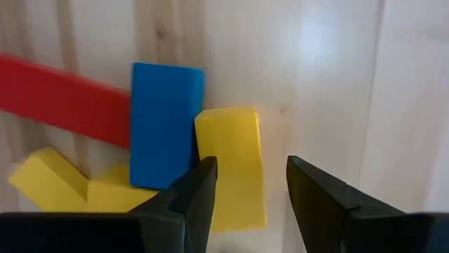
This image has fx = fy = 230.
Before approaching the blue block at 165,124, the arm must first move 4 centimeters left and 2 centimeters up.
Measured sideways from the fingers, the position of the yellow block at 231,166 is 1 centimeter left.
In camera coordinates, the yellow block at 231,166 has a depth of 11 centimeters.
